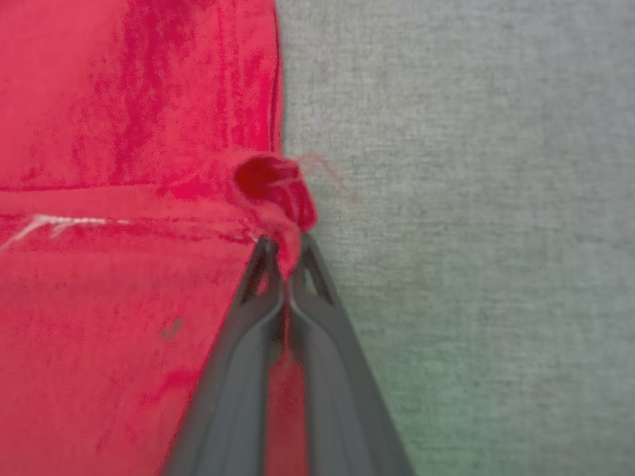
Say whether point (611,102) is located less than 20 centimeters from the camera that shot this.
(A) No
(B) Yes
(B)

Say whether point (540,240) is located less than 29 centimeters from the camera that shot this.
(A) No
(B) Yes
(B)

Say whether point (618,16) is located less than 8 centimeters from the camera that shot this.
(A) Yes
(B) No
(B)

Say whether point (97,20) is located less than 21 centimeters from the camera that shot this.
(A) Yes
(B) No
(A)

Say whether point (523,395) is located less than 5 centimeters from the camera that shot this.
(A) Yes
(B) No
(B)

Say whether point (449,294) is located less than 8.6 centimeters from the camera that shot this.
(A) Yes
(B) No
(B)

